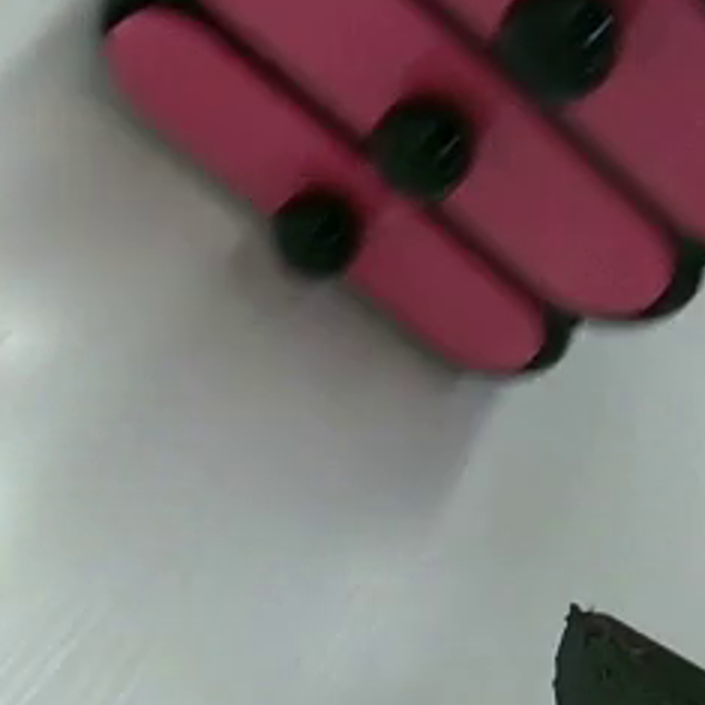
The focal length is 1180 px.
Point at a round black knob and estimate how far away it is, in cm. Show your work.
Pixel: (562, 25)
Endpoints: (499, 42), (619, 42)
Span in pixels = 619 - 499 = 120 px
Real span ≈ 2.9 cm
Depth = focal length * real span / span in pixels = 1180 * 2.9 / 120 = 28.5 cm
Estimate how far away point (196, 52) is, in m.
0.360
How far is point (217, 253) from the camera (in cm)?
40.6
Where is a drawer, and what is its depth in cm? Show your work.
Pixel: (343, 226)
Endpoints: (112, 27), (517, 370)
Span in pixels = sqrt((517 - 112)^2 + (370 - 27)^2) = 531 px
Real span ≈ 18.0 cm
Depth = focal length * real span / span in pixels = 1180 * 18.0 / 531 = 40.0 cm
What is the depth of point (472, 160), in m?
0.340
